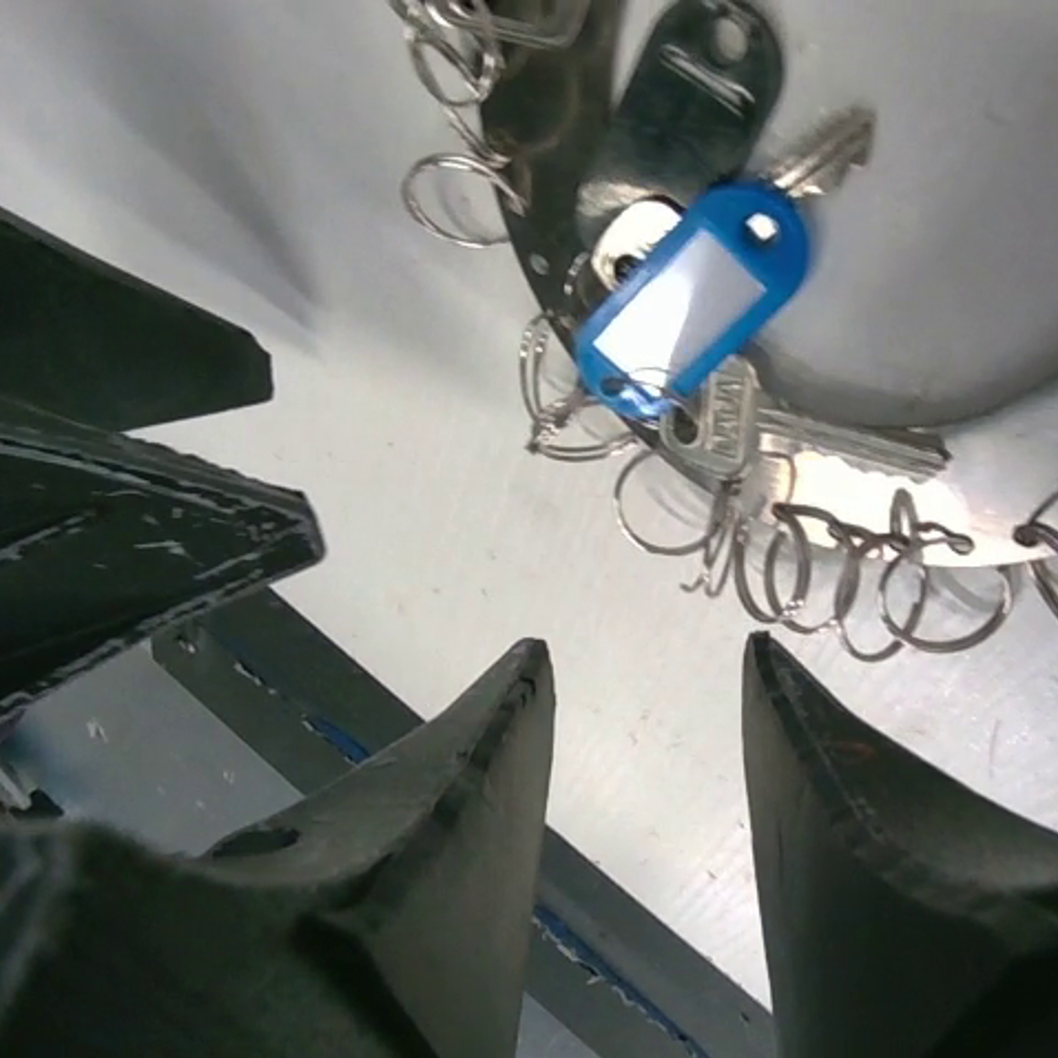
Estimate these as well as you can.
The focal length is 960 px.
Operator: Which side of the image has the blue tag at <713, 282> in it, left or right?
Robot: right
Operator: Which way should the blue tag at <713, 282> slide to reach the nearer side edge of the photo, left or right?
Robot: right
